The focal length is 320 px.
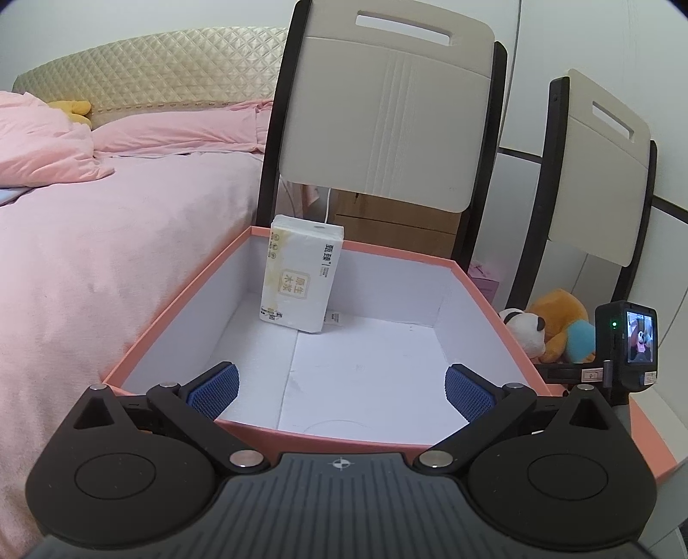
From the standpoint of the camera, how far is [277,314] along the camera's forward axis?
0.415m

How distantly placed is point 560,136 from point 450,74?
0.703ft

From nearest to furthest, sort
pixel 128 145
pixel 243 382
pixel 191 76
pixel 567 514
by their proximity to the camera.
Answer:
pixel 567 514, pixel 243 382, pixel 128 145, pixel 191 76

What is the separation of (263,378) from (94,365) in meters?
0.207

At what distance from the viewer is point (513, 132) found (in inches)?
43.43

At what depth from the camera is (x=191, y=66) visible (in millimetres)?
924

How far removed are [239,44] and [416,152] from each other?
1.005 meters

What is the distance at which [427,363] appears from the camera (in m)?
0.411

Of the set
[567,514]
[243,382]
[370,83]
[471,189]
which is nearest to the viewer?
[567,514]

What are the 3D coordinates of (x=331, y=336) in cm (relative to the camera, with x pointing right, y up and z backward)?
(-1.2, -6.4, -43.0)

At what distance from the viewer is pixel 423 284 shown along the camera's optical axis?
461 millimetres

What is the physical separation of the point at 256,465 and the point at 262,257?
0.413m

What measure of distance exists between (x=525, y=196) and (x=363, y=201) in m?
0.653

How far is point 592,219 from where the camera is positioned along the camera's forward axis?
1.484 ft

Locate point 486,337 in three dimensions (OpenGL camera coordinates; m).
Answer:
(0.160, -0.054, -0.328)

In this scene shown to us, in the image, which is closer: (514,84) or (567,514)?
(567,514)

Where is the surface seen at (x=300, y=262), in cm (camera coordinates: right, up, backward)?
(-4.7, 3.1, -37.7)

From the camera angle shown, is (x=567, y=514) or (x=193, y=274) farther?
(x=193, y=274)

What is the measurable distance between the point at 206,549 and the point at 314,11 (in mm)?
552

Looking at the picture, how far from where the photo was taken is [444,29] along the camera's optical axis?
356 millimetres

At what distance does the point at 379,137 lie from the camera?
424mm

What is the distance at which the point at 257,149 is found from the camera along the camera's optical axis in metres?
0.768

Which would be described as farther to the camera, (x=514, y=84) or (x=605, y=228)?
(x=514, y=84)
